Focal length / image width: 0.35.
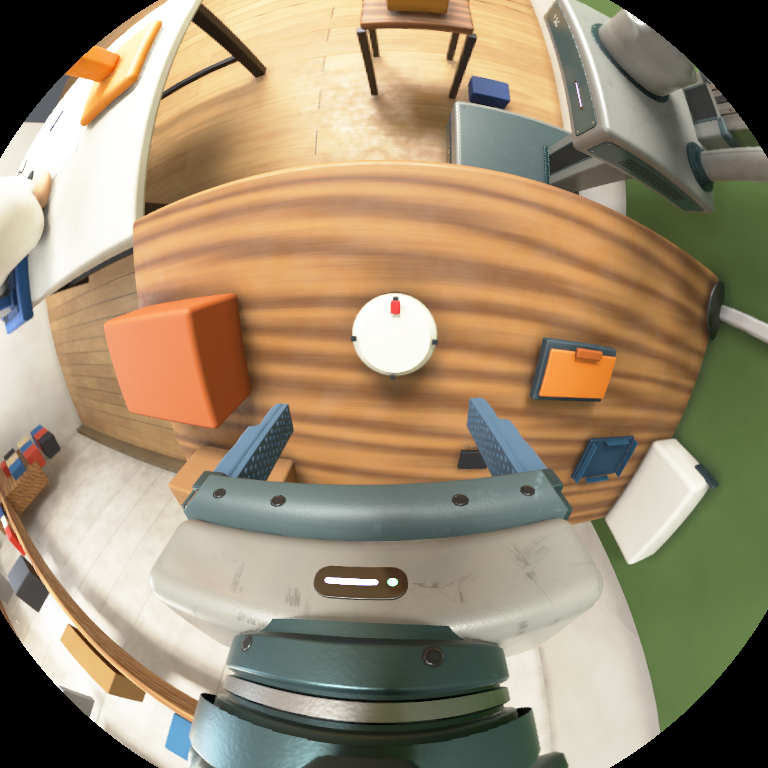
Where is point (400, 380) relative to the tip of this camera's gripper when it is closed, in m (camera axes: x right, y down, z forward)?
(0.026, -0.024, 0.207)

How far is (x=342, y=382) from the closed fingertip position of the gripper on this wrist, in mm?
222

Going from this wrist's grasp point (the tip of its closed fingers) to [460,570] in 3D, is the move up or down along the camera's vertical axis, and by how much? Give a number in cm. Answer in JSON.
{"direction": "down", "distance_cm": 1.9}

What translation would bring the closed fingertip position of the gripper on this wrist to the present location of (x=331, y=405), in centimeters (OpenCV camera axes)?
(-7.5, 1.3, 23.2)

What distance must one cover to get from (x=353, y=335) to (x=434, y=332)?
0.09m

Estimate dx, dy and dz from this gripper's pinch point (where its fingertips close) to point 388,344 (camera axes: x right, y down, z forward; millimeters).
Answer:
(8, -61, 121)

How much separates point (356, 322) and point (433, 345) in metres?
0.09

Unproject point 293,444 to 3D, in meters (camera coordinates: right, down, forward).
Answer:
(-0.155, 0.104, 0.435)

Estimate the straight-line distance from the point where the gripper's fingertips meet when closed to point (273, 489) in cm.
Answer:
9.7

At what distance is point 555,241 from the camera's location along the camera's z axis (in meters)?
0.27

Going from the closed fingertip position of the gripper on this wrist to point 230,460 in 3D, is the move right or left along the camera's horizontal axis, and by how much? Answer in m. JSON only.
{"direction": "left", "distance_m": 0.065}

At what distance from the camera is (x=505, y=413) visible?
382mm

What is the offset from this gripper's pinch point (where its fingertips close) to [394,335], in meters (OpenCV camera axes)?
(0.014, -0.070, 0.116)

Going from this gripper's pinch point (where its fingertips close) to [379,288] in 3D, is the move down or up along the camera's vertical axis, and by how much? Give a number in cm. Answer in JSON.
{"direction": "up", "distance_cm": 13.7}

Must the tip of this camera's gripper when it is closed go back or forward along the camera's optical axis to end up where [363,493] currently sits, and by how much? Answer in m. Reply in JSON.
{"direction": "back", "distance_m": 0.092}

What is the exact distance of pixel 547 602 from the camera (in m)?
0.03

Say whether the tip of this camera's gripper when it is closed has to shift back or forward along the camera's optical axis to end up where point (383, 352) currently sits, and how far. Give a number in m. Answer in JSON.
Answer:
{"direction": "forward", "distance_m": 0.125}

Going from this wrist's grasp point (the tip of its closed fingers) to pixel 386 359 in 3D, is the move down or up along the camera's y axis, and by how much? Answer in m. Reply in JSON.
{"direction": "up", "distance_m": 0.046}

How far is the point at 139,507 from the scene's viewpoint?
1247 millimetres

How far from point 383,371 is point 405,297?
0.279 ft
